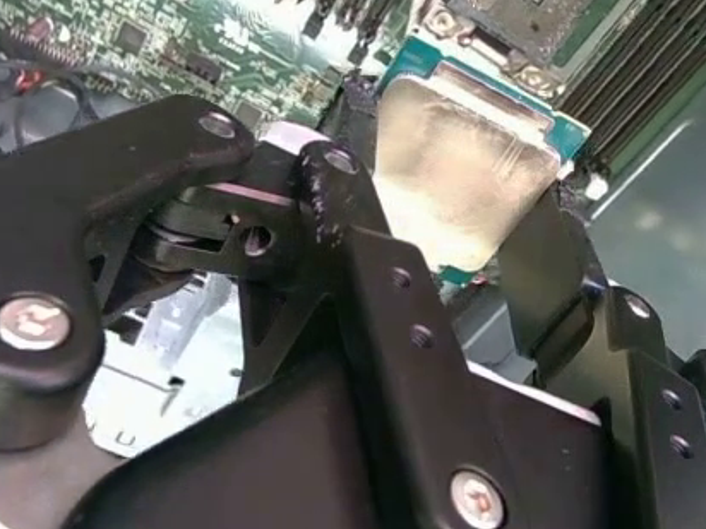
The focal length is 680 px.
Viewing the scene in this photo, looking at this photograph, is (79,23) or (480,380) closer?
(480,380)

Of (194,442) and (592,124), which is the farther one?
(592,124)

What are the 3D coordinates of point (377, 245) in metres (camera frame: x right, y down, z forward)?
(0.003, -0.003, 0.091)

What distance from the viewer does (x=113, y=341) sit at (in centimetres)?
29.9

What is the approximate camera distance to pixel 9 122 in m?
0.306

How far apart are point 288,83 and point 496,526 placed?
0.852 ft

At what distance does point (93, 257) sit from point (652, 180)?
0.876 ft

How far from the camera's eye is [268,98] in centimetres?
30.3

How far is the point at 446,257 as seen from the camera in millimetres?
160

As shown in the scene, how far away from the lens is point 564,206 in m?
0.143

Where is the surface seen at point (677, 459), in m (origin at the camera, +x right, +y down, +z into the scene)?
(0.039, 0.024, 0.081)

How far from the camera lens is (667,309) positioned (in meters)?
0.251

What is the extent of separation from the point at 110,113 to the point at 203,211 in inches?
9.92

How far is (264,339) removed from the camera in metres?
0.105

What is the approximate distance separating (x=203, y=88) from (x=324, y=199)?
22.3 centimetres

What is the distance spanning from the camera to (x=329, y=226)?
95mm

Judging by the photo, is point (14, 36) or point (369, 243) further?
point (14, 36)
